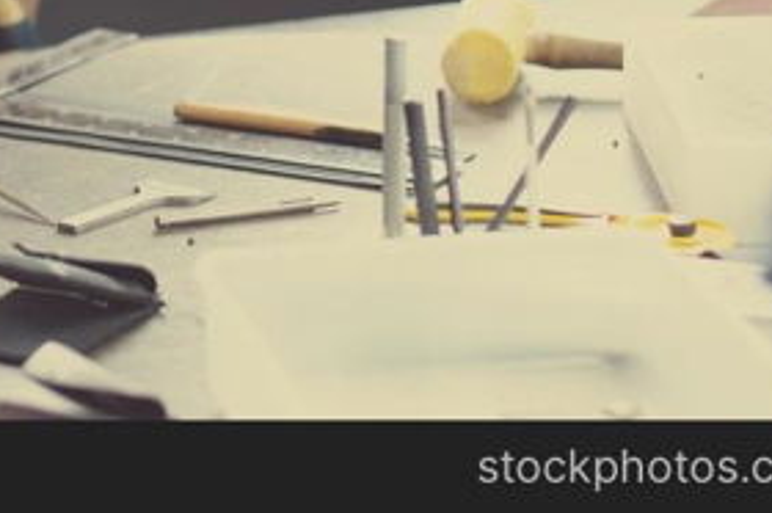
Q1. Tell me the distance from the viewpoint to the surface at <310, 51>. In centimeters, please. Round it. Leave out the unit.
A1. 222

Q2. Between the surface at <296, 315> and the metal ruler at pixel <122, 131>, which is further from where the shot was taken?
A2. metal ruler at pixel <122, 131>

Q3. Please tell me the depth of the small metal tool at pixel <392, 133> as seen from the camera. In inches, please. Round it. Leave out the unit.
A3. 74

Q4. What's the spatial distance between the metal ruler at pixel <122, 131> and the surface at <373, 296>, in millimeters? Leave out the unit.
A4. 368

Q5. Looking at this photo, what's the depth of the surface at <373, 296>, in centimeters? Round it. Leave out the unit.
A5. 172

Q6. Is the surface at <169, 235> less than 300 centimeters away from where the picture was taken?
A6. Yes

